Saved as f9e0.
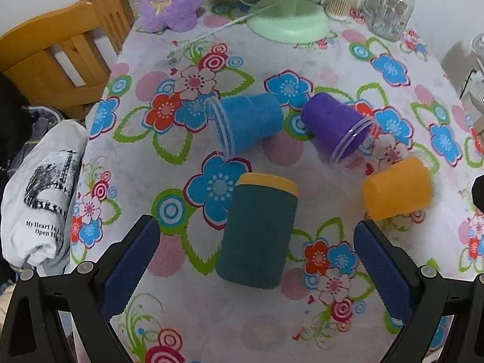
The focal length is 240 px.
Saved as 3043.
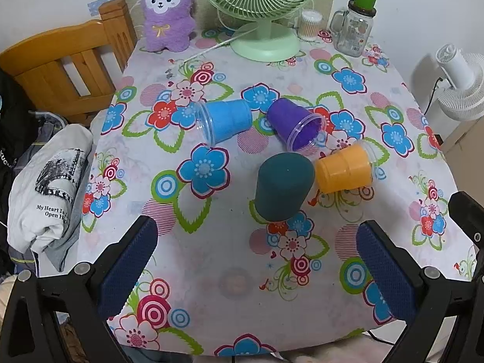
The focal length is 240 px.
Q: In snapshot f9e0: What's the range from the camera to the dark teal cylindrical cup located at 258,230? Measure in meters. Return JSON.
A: {"value_m": 0.210}
